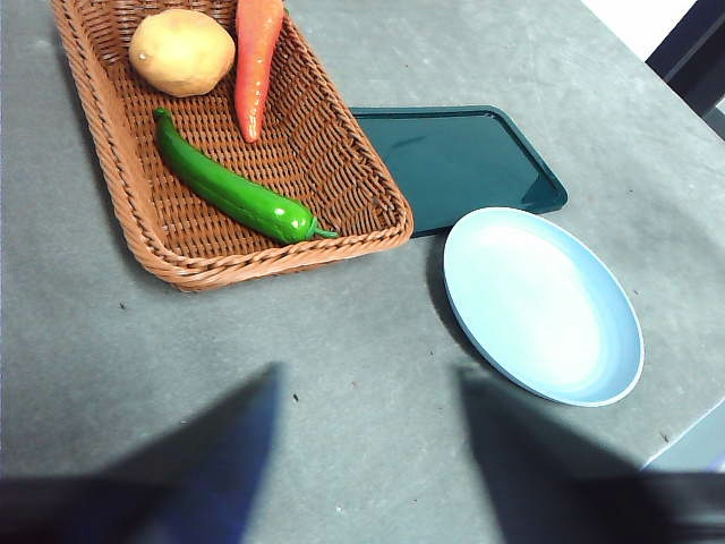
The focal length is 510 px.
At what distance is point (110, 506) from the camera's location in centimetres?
6.1

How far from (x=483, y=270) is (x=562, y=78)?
474mm

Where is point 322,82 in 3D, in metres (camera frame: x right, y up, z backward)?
(-0.042, 0.163, -0.441)

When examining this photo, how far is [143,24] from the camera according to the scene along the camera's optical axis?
396 mm

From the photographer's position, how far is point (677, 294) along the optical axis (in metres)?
0.57

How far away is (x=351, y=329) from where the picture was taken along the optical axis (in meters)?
0.38

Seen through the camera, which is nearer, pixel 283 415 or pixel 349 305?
pixel 283 415

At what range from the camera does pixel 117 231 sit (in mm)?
357

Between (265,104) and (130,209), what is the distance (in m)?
0.22

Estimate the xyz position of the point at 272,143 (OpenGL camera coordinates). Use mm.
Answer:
(-87, 114, -455)

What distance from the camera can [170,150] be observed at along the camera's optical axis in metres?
0.38

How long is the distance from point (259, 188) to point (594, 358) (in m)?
0.33

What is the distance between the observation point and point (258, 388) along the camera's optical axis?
111 mm

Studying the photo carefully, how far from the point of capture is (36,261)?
324 millimetres

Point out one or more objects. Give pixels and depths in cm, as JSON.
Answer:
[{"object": "potato", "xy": [182, 50], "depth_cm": 39.9}, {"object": "green pepper", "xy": [231, 187], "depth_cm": 36.3}, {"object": "brown wicker basket", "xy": [210, 266], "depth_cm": 29.3}, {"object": "blue plate", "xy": [542, 307], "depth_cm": 47.4}, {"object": "carrot", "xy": [257, 57], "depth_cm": 44.1}, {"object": "dark green tray", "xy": [460, 159], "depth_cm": 55.7}]

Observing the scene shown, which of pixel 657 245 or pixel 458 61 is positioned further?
pixel 458 61

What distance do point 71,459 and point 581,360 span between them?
0.39m

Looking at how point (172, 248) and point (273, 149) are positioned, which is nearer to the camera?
point (172, 248)
